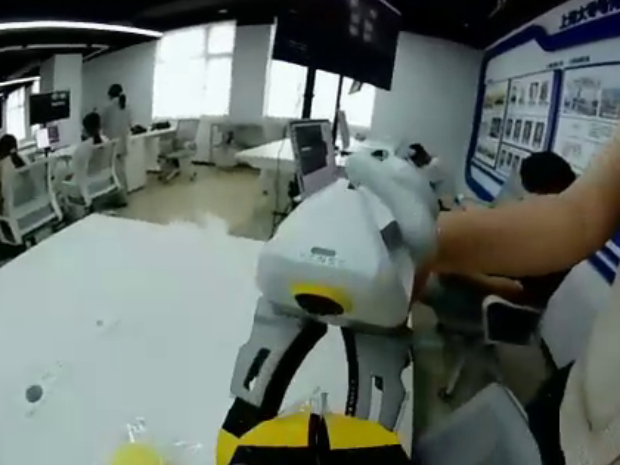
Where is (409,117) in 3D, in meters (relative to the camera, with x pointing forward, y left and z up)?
(4.240, -1.443, 1.726)

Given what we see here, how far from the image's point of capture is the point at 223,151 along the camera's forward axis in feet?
16.077

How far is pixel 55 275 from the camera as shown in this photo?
0.650 m

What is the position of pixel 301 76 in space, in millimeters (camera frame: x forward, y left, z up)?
(4603, 140, 2532)

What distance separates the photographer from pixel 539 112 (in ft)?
6.568

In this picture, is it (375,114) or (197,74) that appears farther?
(197,74)

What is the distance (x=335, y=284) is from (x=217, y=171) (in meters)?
5.308

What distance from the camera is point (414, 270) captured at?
14.1 cm

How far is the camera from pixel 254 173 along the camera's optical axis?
5072mm

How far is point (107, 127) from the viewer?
9.107 feet

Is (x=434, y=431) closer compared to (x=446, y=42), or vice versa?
(x=434, y=431)

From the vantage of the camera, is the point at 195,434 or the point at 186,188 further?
the point at 186,188

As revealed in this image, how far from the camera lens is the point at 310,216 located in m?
0.137

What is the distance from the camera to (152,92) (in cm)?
490.9

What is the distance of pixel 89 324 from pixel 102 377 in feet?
0.539

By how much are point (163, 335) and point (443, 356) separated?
1.574 meters

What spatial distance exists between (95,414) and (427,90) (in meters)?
4.835

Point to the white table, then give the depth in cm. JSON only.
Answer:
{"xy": [136, 297], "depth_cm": 61.6}
